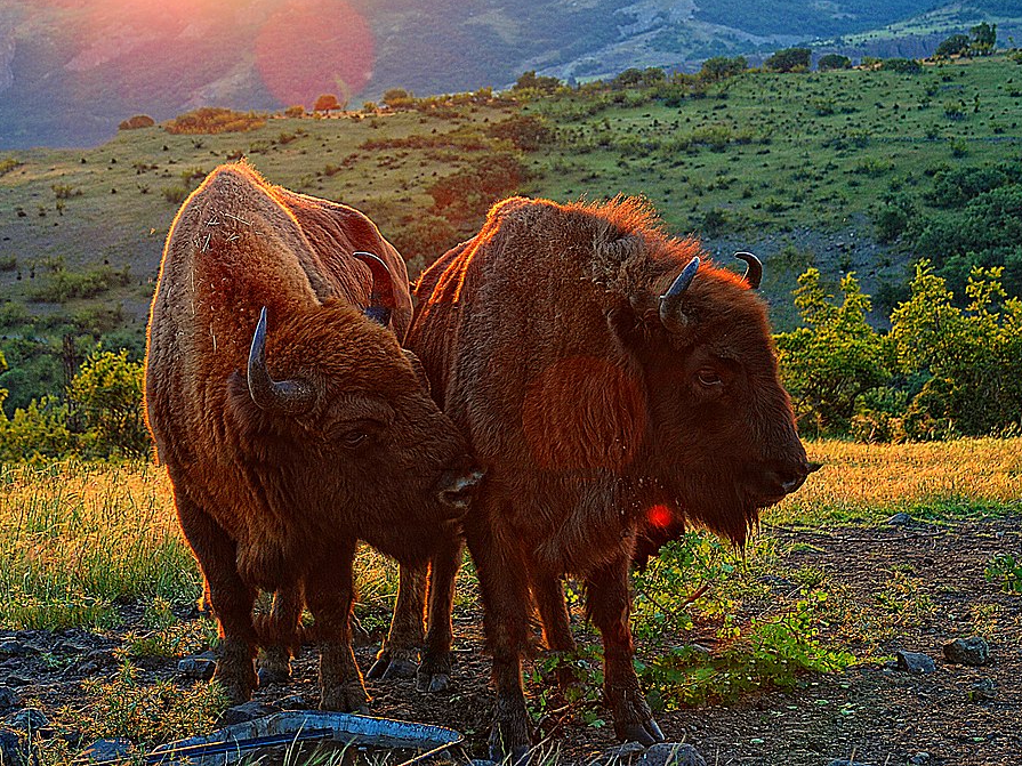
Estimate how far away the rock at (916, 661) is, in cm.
591.0
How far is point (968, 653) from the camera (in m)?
5.961
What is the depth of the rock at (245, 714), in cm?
517.6
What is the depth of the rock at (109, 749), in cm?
460.2
